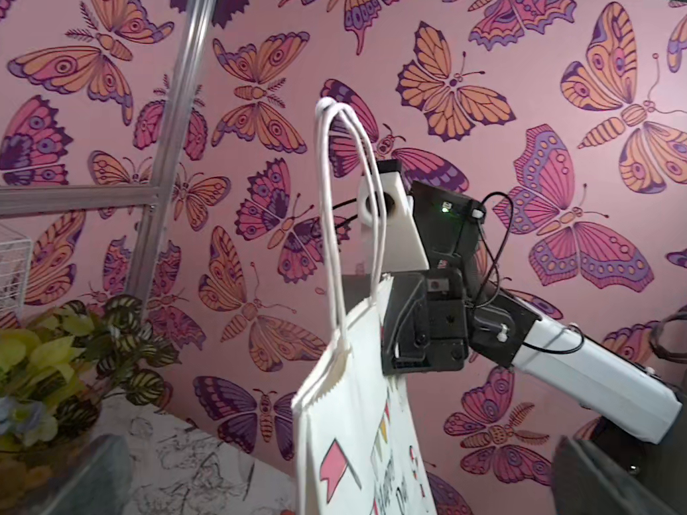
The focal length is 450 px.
which farther point (660, 164) vs point (245, 414): point (245, 414)
point (669, 436) depth estimate: 45.7cm
camera range to point (59, 88): 65.9cm
point (288, 295) camera distance: 87.7cm
measured depth of point (538, 74): 70.7cm
depth reading for point (122, 208): 85.2cm
